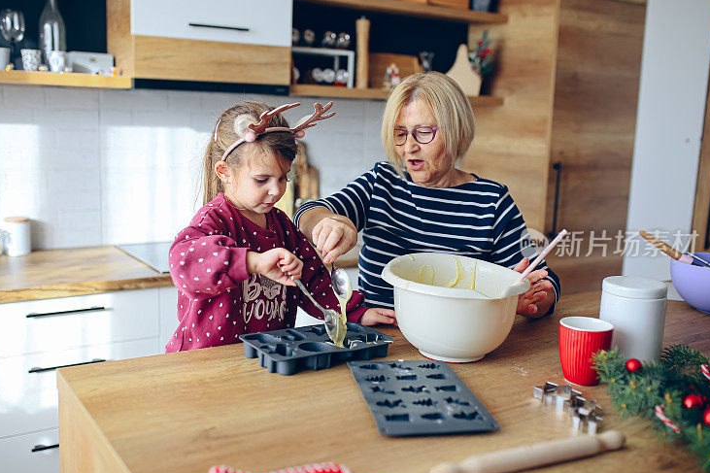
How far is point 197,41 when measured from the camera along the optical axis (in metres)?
2.46

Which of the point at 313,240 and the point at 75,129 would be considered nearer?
the point at 313,240

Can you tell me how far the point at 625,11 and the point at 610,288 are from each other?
2408mm

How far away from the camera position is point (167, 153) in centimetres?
291

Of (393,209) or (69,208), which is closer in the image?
(393,209)

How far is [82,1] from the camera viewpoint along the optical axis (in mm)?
2592

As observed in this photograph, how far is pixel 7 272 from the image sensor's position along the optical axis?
2.31 metres

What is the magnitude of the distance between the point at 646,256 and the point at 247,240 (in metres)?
2.68

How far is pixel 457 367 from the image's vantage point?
128cm

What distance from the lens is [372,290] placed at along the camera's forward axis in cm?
188

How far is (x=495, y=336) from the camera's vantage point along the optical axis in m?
1.26

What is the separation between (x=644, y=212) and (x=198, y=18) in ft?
7.98

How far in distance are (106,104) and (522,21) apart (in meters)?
1.93

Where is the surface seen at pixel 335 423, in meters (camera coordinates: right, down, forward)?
(-0.03, 0.29, 1.01)

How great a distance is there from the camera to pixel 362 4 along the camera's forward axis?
2872mm

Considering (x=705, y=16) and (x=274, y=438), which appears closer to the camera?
(x=274, y=438)

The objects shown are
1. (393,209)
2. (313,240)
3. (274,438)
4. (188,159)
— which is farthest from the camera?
(188,159)

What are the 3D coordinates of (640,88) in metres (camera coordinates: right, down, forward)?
(1.43, -0.74, 3.35)

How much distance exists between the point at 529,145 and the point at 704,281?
1.54 m

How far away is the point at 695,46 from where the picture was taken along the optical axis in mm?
3442

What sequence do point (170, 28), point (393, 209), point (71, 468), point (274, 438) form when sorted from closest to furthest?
point (274, 438), point (71, 468), point (393, 209), point (170, 28)

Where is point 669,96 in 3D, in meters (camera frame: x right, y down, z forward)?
(1.60, -0.71, 3.42)

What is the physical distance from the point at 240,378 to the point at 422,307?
0.36 metres
